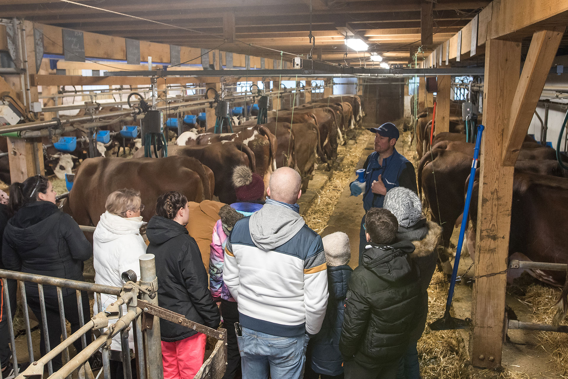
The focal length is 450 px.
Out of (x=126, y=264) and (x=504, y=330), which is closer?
(x=126, y=264)

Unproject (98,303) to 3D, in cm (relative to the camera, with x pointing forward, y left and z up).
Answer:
(229, 95, -58)

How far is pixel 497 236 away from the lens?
11.2 feet

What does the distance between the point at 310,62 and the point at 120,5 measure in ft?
6.56

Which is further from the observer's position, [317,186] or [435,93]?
[435,93]

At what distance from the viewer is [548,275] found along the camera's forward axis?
4.69m

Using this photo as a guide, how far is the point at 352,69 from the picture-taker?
495cm

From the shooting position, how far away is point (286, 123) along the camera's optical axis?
31.8 feet

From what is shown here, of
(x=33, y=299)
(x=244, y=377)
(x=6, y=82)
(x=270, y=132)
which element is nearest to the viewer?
(x=244, y=377)

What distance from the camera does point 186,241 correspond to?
2.70m

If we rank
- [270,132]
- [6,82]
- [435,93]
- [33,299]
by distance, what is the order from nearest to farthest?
[33,299] < [6,82] < [270,132] < [435,93]

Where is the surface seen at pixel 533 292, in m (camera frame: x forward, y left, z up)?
(4.96, -2.77, -1.14)

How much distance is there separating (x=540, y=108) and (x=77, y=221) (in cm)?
1091

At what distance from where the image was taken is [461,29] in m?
5.43

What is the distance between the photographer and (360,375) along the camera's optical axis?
258 cm

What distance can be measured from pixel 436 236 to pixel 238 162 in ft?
14.0

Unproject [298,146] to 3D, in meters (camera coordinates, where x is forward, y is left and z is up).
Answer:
(10.10, -0.33, 0.97)

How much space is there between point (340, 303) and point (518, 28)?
194cm

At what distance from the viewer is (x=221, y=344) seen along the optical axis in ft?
6.52

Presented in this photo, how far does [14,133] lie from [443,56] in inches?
262

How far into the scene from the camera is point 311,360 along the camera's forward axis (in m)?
2.83

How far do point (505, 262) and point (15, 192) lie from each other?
3702 mm
